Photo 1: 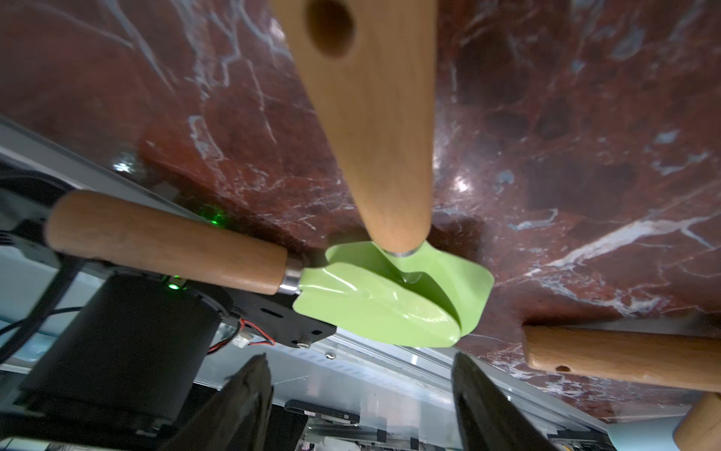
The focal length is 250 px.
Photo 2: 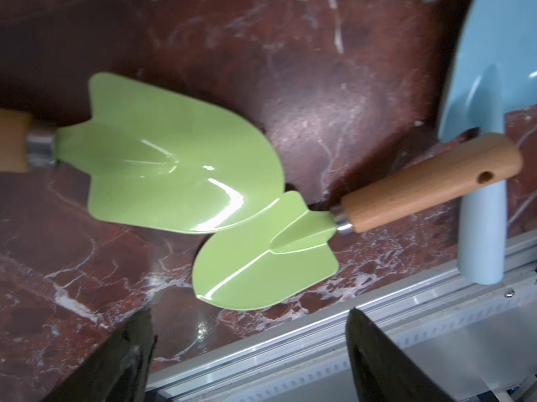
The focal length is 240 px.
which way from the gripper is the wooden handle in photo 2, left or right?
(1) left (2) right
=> 2
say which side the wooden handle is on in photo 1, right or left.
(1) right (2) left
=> 2
